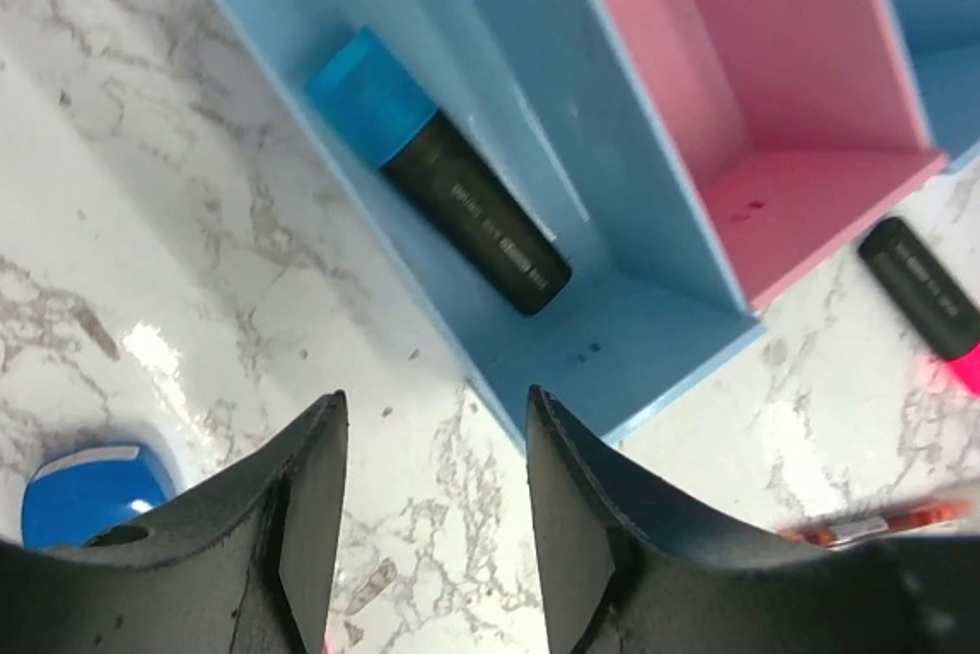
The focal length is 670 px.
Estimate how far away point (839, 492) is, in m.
0.318
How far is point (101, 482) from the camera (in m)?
0.199
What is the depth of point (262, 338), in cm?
22.3
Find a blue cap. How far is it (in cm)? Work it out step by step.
Pixel: (367, 94)
Endpoints: (332, 57), (408, 140)
Size in the image = √((408 - 332)² + (140 - 57)²) = 113 px
True size ≈ 3.1 cm
Distance from the camera = focal length · true size / size in the image = 670 · 3.1 / 113 = 18.4 cm
